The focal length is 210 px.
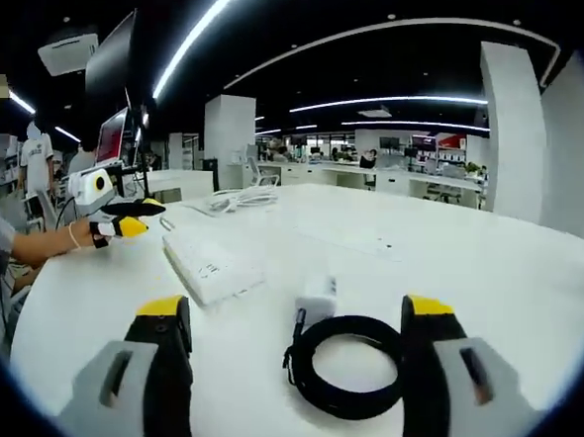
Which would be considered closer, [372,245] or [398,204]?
[372,245]

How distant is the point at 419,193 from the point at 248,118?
389.2 cm

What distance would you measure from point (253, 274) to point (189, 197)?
2.118m

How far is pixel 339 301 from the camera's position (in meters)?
0.224

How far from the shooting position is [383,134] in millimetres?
4701

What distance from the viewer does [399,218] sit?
0.522 m

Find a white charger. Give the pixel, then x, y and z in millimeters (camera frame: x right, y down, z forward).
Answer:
[317,296], at (21, 67, 171)

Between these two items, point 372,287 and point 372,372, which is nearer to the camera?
point 372,372

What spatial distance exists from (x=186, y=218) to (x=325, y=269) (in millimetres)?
408

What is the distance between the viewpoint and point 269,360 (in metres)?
0.147

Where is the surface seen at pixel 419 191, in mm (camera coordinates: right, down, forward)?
(1626, -336, 2315)

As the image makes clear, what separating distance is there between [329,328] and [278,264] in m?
0.163

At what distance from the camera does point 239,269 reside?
9.16 inches

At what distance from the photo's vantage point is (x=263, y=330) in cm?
18.3

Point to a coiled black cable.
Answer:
[348, 363]

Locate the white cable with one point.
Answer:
(240, 199)

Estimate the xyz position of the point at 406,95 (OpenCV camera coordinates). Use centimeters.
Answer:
(248.6, -266.6, 348.0)

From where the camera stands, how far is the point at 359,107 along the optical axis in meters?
4.588

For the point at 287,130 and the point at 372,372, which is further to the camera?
the point at 287,130

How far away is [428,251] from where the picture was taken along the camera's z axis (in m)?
0.326
